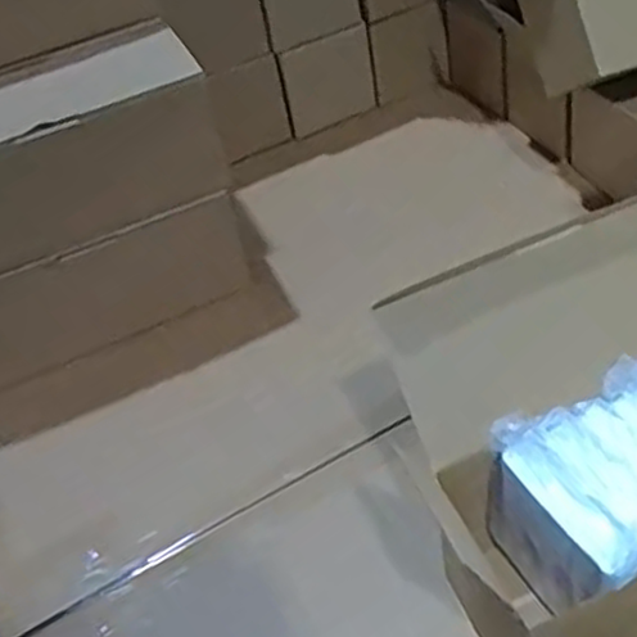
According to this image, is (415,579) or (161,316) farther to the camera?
(161,316)

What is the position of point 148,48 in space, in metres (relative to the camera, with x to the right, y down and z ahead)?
(-0.118, -0.187, 0.601)

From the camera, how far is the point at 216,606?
540 millimetres

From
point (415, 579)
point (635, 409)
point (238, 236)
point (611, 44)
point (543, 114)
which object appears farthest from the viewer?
point (543, 114)

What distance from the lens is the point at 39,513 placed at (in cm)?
59.3

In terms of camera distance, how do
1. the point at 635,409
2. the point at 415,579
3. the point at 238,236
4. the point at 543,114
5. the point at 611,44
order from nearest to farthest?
the point at 635,409 → the point at 415,579 → the point at 611,44 → the point at 238,236 → the point at 543,114

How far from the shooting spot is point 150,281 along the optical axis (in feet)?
2.178

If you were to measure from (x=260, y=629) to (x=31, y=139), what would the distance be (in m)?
0.325

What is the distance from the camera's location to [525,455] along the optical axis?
1.487 ft

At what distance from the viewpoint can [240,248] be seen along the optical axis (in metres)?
0.680

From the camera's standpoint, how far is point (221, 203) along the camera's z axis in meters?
0.647

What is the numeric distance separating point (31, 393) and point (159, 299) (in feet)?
0.371

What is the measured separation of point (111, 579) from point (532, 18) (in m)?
0.485

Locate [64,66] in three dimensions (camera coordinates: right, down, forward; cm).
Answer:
(-17.7, -17.6, 61.1)

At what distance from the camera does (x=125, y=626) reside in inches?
21.12

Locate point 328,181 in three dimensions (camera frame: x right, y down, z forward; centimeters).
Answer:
(0.9, -12.4, 79.2)

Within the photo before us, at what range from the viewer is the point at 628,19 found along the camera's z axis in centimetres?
58.8

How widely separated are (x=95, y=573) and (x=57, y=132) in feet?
0.880

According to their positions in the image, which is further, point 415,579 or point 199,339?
point 199,339

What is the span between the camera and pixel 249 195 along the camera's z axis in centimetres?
79.7

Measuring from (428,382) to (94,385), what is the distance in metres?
0.330

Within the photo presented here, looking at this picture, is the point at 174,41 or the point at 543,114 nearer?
the point at 174,41

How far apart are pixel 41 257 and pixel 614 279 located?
14.84 inches
